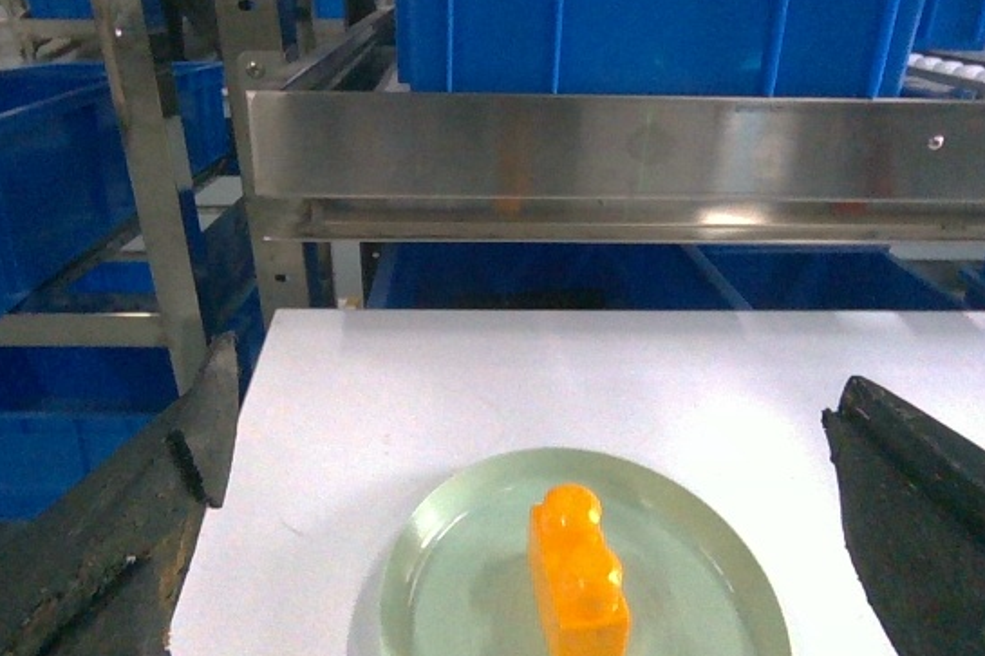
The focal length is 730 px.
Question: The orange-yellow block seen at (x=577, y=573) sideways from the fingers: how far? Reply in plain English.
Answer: The off-center distance of the orange-yellow block seen at (x=577, y=573) from the gripper centerline is 1.6 inches to the right.

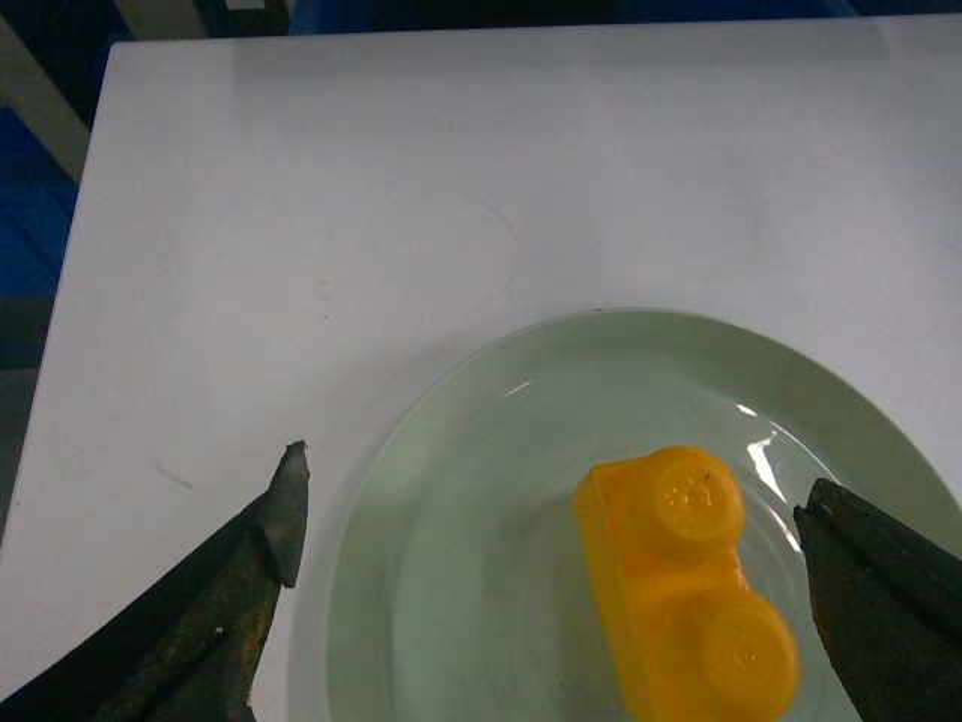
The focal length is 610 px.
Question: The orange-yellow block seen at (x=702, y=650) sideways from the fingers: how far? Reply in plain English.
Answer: The off-center distance of the orange-yellow block seen at (x=702, y=650) from the gripper centerline is 1.3 inches to the right.

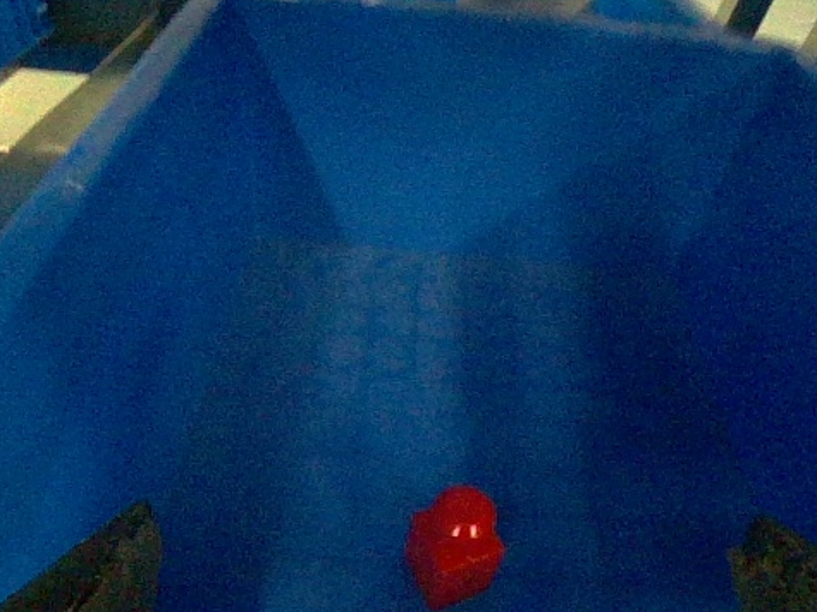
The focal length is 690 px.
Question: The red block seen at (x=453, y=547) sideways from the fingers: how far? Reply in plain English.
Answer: The off-center distance of the red block seen at (x=453, y=547) from the gripper centerline is 0.7 inches to the right.

